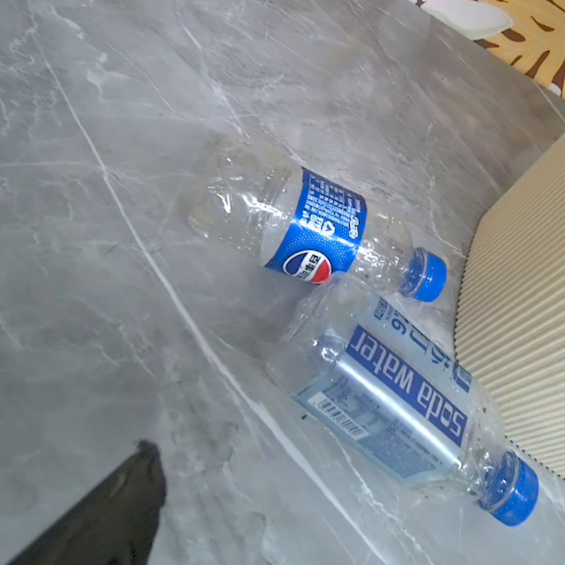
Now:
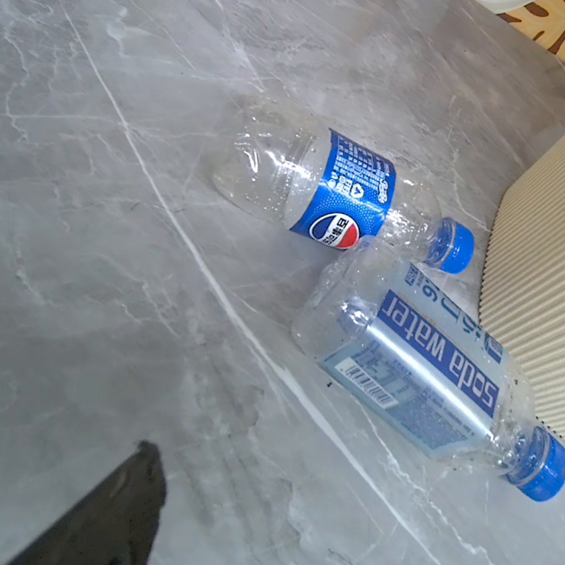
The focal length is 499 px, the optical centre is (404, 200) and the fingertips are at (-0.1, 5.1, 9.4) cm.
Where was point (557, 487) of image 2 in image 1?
[528, 511]
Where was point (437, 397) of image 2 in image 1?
[405, 428]
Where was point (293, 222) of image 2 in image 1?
[268, 259]
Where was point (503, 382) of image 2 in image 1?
[471, 411]
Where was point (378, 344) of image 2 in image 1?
[347, 379]
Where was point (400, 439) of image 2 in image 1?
[374, 469]
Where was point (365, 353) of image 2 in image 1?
[335, 387]
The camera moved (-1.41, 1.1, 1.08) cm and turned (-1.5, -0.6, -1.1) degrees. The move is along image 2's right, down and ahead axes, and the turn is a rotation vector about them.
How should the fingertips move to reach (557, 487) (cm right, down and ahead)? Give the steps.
Same point in image 1: (528, 511)
Lens distortion: small
Corrected for the turn = (528, 511) rotated by (1.5, 0.6, 1.1) degrees = (526, 496)
Shift in x = 526 - 557 = -31 px
Pixels from centre = 526 - 404 = 122 px
Depth = (focal length * move right - pixels from centre * move ahead) / shift = (499 * (-1.41) - 122 * 1.08) / (-31) = (-703.59 - 131.76) / (-31) = -835.35 / (-31) = 26.9 cm
Right of the camera: about 8.3 cm
Down from the camera: about 14.5 cm
Offset = (right, down, depth) - fingertips = (8.3, 14.5, 26.9) - (-0.1, 5.1, 9.4) = (8.4, 9.4, 17.5) cm
Between the fingers? no
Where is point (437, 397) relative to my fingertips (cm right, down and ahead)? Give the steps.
Same point in image 1: (405, 428)
Lens distortion: small
Corrected for the turn = (405, 428) rotated by (1.5, 0.6, 1.1) degrees = (406, 412)
Shift in x = 406 - 437 = -31 px
Pixels from centre = 406 - 404 = 2 px
Depth = (focal length * move right - pixels from centre * move ahead) / shift = (499 * (-1.41) - 2 * 1.08) / (-31) = (-703.59 - 2.16) / (-31) = -705.75 / (-31) = 22.8 cm
Right of the camera: about 1.5 cm
Down from the camera: about 8.4 cm
Offset = (right, down, depth) - fingertips = (1.5, 8.4, 22.8) - (-0.1, 5.1, 9.4) = (1.6, 3.3, 13.4) cm
Between the fingers? no
